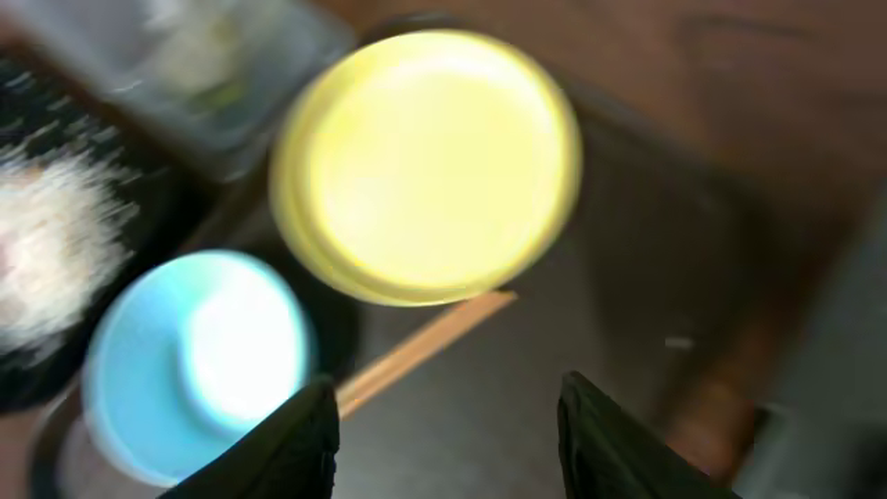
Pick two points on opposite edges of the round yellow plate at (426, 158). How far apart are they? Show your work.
Actual span ~ 18.2 cm
Opposite edges: (425, 32), (425, 304)
Span in pixels = 304 - 32 = 272 px
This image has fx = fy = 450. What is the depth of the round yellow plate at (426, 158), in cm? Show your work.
Distance = focal length * actual span / span in pixels = 450 * 18.2 / 272 = 30.1 cm
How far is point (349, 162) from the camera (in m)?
0.306
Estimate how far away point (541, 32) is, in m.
0.319
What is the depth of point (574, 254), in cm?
27.7
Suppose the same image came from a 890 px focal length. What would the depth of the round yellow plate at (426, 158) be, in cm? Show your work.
Distance = focal length * actual span / span in pixels = 890 * 18.2 / 272 = 59.6 cm
